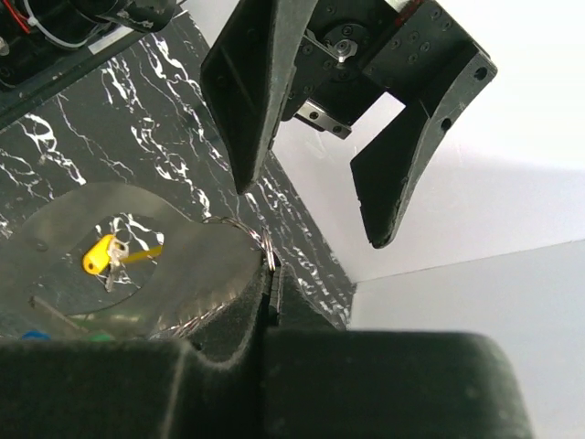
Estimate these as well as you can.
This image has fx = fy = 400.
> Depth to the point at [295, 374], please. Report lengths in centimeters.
3.2cm
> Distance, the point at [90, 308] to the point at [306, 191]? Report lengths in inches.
21.8in
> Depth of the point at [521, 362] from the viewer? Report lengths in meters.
0.701m
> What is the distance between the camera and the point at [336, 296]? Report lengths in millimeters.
887mm
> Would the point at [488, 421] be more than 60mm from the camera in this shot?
Nope
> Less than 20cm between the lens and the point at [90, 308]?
Nope
